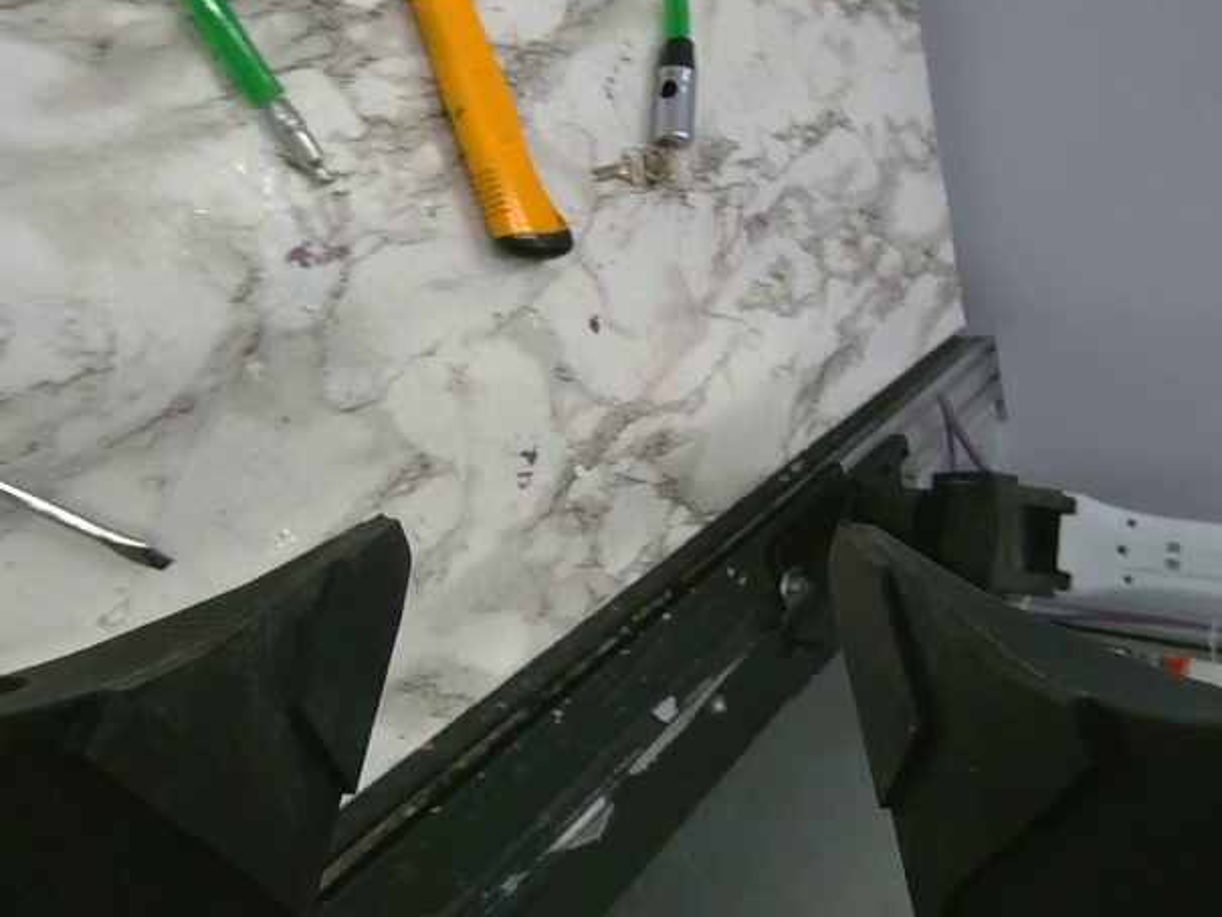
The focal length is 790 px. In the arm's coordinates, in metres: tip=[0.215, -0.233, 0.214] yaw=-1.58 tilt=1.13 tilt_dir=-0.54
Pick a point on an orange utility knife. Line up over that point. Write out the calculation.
Orange utility knife: at (528, 225)
Spot straight below the gripper: (232, 503)
Offset right in the image ~ 0.112 m
Offset up in the image ~ 0.119 m
Image right, in the arm's axes = (cos(yaw), sin(yaw)) = (cos(-1.58), sin(-1.58)) = (-0.009, -1.000)
Image up, in the arm's axes = (-sin(yaw), cos(yaw)) = (1.000, -0.009)
Move = offset right * image right + offset up * image up = 0.112 * (-0.009, -1.000) + 0.119 * (1.000, -0.009) = (0.118, -0.113) m
Goal = tip + move = (0.215, -0.233) + (0.118, -0.113) = (0.333, -0.346) m
Distance to move = sqrt(0.118**2 + (-0.113)**2) = 0.163 m
Lined up before the move (within 0.02 m)? 0.163 >= 0.02, so no
